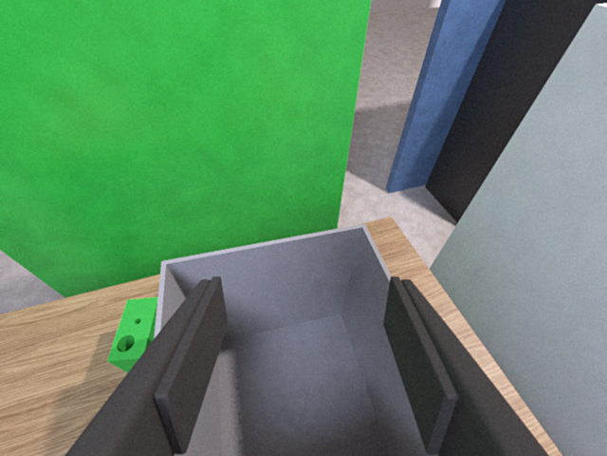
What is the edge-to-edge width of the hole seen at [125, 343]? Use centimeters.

about 2.0 centimetres

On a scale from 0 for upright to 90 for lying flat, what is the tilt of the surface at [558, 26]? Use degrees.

about 0°

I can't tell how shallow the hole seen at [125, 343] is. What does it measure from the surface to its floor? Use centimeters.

about 2.3 centimetres

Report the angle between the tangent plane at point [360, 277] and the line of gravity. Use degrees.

about 0°

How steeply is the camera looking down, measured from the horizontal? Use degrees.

about 49°

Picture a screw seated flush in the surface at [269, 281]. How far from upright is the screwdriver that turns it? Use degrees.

about 90°

